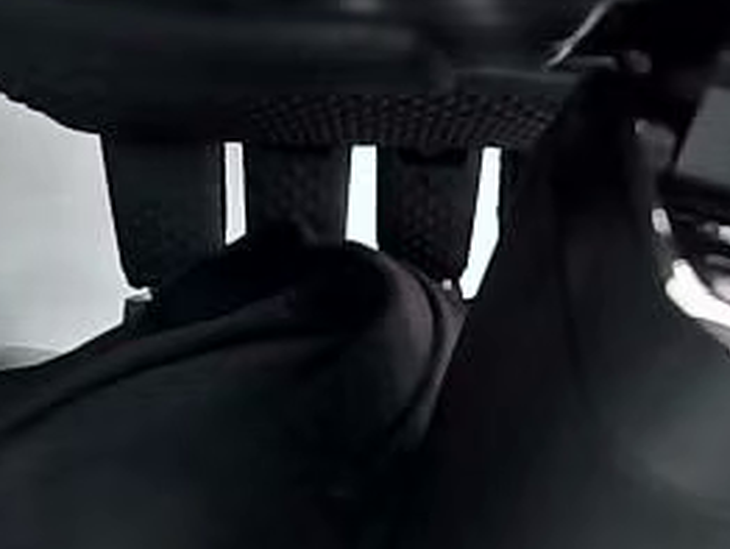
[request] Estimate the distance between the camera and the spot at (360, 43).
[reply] Estimated at 6.5 centimeters.
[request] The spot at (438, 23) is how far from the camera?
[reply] The spot at (438, 23) sits about 6.3 centimeters away.
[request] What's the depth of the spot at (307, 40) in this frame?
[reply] That's 6.4 centimeters.
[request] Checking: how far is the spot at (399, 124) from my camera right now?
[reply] The depth is 9.1 centimeters.
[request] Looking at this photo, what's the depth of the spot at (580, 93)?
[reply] I'd say 7.1 centimeters.
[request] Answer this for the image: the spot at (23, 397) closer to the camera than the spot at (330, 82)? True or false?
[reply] false
